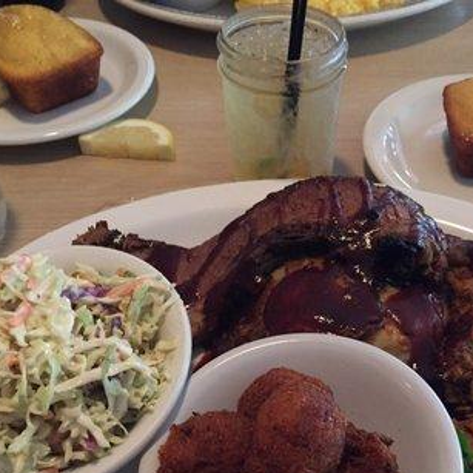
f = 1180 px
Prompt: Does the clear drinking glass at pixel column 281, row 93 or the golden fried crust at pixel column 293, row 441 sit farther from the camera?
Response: The clear drinking glass

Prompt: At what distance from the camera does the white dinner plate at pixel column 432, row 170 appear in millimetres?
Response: ~714 mm

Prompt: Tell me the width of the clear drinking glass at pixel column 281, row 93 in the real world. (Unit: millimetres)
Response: ~64 mm

